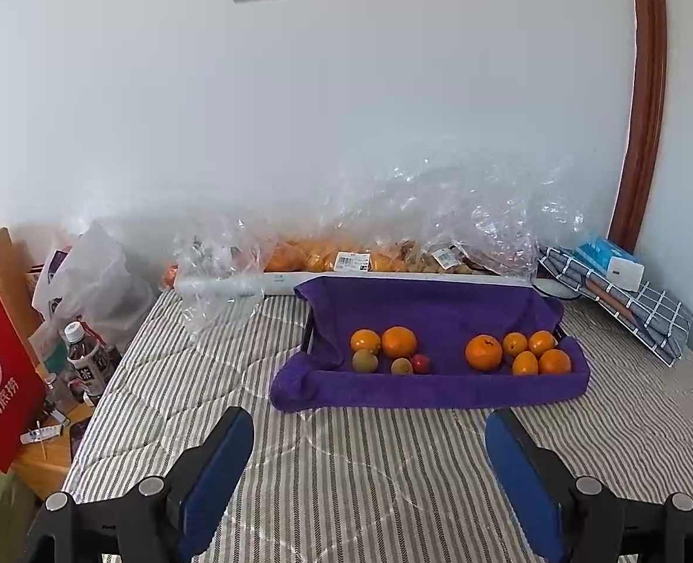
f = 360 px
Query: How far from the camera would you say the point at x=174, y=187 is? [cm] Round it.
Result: 61
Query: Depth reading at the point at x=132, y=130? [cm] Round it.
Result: 55
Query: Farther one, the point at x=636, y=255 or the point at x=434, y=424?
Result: point at x=636, y=255
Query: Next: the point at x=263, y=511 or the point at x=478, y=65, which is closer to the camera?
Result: point at x=263, y=511
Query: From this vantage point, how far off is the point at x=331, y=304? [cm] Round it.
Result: 49
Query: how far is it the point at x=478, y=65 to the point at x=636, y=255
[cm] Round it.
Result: 56
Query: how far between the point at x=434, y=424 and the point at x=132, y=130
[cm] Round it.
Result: 69
